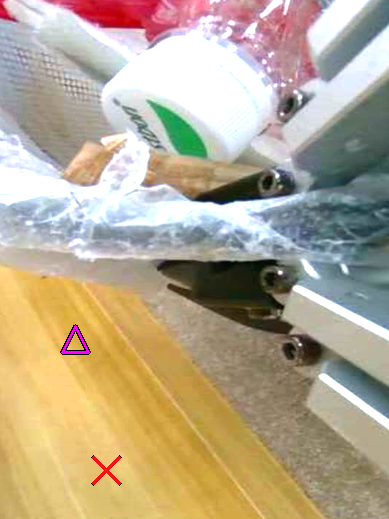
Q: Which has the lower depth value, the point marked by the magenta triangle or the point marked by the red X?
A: the point marked by the red X
